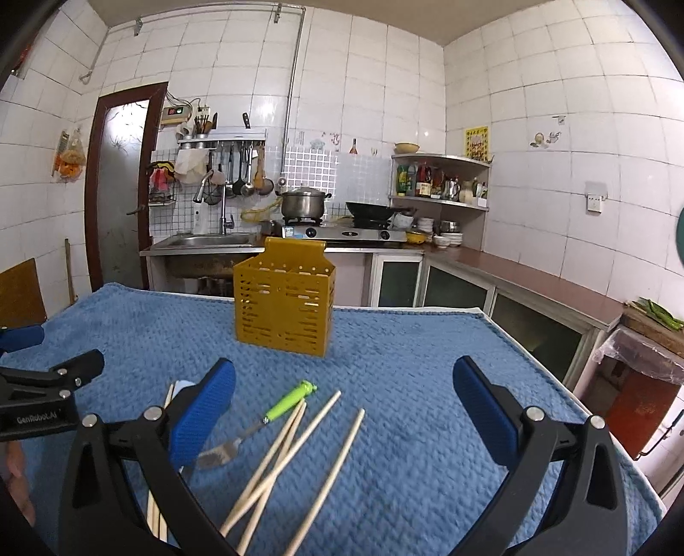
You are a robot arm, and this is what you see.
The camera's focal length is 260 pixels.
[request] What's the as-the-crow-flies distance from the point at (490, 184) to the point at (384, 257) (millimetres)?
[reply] 1009 millimetres
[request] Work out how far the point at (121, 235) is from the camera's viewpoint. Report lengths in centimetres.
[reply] That's 139.1 centimetres.
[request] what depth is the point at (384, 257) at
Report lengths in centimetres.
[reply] Estimated at 141.3 centimetres.
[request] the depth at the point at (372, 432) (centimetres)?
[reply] Close to 26.2 centimetres.
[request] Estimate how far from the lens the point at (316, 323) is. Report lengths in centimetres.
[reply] 39.1 centimetres.
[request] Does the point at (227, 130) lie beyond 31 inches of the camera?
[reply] yes
